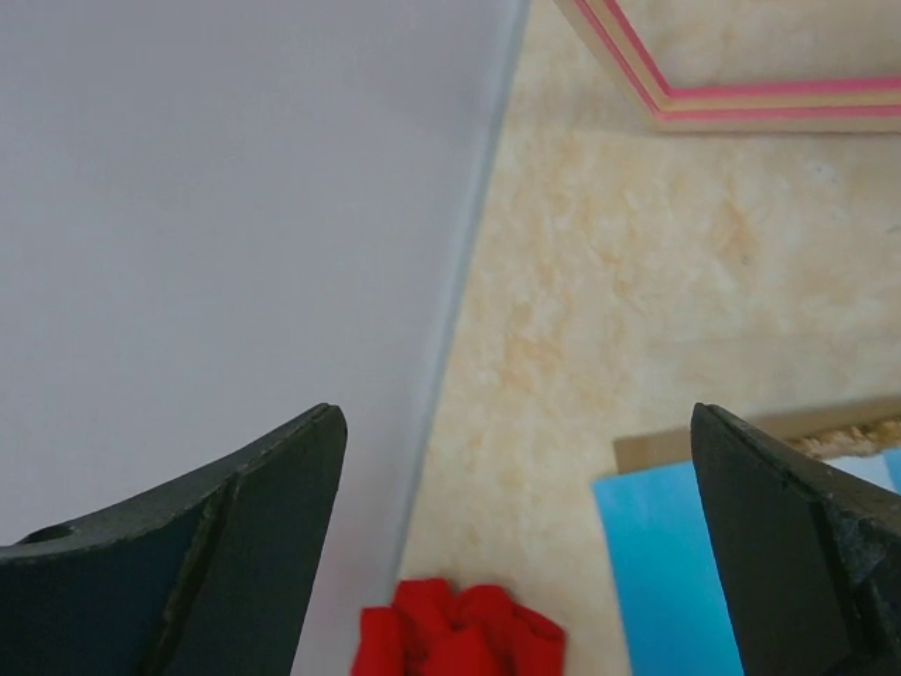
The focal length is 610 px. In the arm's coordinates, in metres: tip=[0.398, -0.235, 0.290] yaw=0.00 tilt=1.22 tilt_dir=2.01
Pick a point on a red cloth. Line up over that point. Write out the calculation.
Red cloth: pixel (441, 634)
Spot straight below the gripper: (883, 425)
Gap right in the image: about -0.320 m
Gap up in the image: about -0.169 m
Image right, in the arm's axes = (cos(yaw), sin(yaw)) = (cos(0.00), sin(0.00)) = (1.000, 0.000)
Image up, in the arm's axes = (-sin(yaw), cos(yaw)) = (0.000, 1.000)
Move = gap right * image right + gap up * image up = -0.320 * (1.000, 0.000) + (-0.169) * (0.000, 1.000) = (-0.320, -0.169) m
Target = tip + move = (0.398, -0.235) + (-0.320, -0.169) = (0.078, -0.404) m
Distance to move = sqrt((-0.320)^2 + (-0.169)^2) = 0.362 m
Lined up before moving (within 0.02 m)? 0.362 >= 0.02, so no
